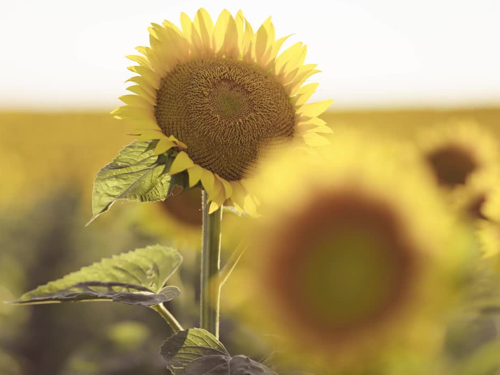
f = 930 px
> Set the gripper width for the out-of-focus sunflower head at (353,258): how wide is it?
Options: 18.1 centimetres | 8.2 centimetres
18.1 centimetres
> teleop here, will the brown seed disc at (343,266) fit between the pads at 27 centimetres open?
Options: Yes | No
Yes
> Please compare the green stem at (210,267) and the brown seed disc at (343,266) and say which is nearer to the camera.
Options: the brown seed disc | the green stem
the brown seed disc
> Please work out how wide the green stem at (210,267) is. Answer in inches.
0.7 inches
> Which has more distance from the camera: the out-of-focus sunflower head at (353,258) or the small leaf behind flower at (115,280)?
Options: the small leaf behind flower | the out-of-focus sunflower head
the small leaf behind flower
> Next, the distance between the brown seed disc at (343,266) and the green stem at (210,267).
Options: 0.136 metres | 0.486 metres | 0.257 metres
0.257 metres
